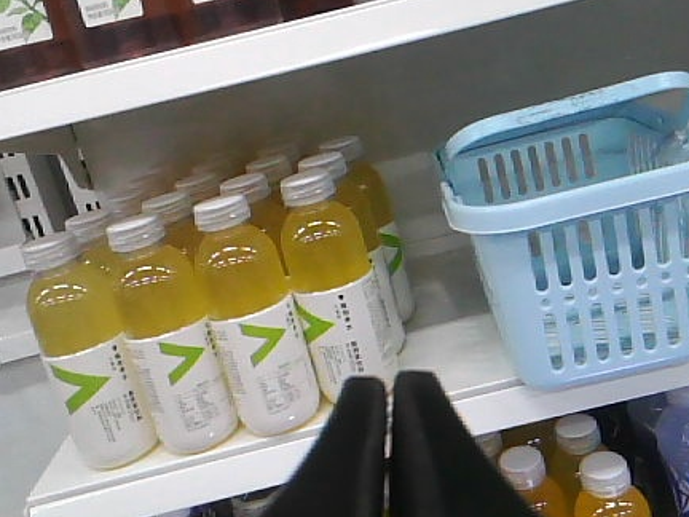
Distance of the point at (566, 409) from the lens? It's roughly 588 mm from the lens.
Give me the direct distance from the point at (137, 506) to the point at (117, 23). Approximately 354 mm.
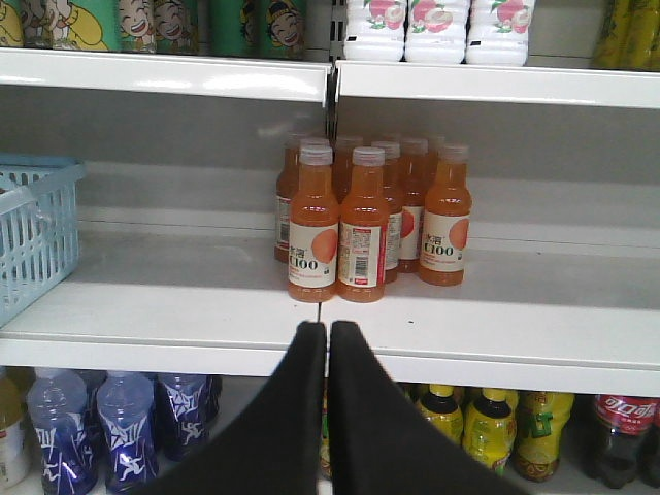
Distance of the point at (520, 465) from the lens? It's roughly 776 mm from the lens.
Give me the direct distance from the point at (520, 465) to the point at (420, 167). Approximately 471 mm.
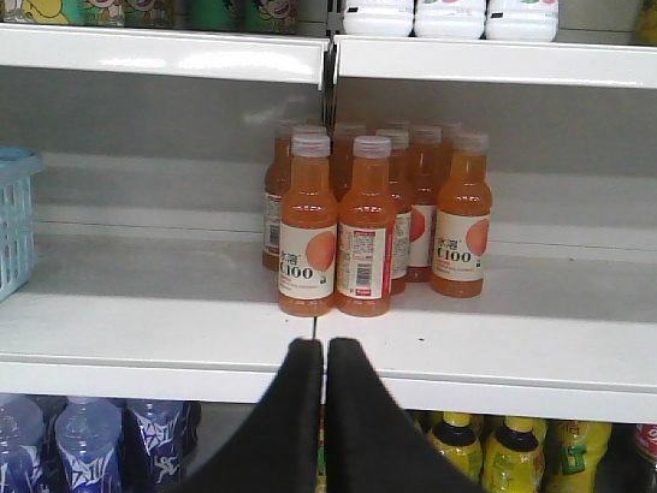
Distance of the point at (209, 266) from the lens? It's roughly 786 mm from the lens.
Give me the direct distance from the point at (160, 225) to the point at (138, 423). Approximately 282 mm.
